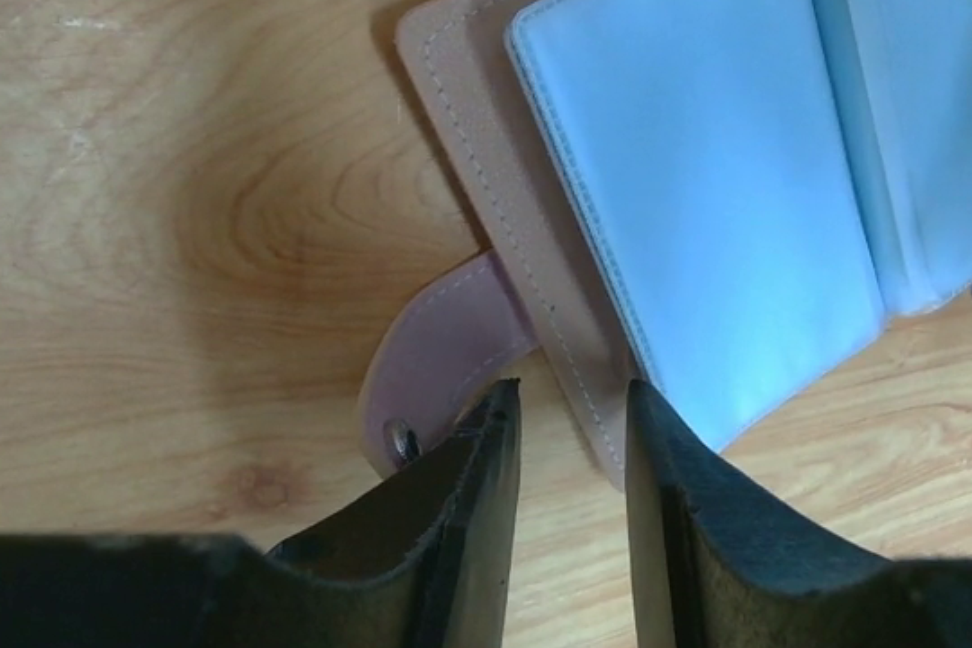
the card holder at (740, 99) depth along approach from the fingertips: 3cm
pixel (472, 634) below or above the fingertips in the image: below
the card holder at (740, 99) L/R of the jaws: right
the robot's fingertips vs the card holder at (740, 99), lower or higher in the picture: lower
